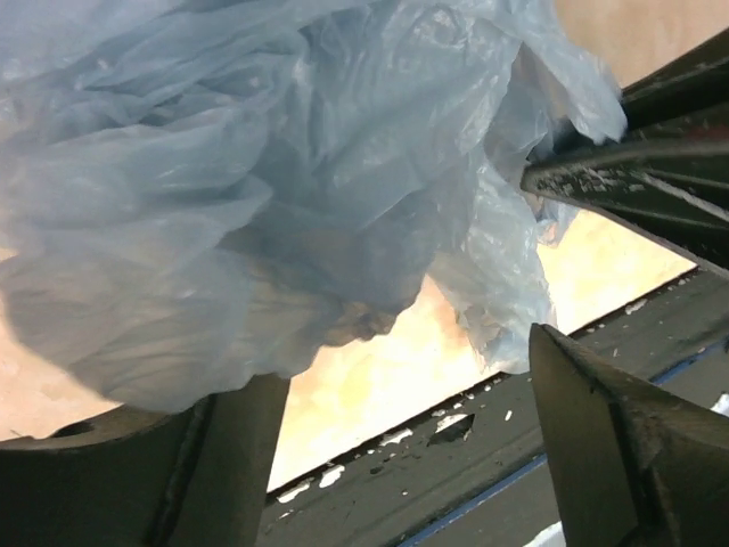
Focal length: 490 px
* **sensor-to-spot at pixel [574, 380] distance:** 10 cm
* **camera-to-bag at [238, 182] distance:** 11 cm
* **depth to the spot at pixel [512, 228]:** 16 cm
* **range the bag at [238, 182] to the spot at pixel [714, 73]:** 13 cm
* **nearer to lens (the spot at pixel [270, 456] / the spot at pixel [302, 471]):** the spot at pixel [270, 456]
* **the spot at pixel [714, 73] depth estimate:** 12 cm
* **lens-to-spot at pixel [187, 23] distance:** 12 cm
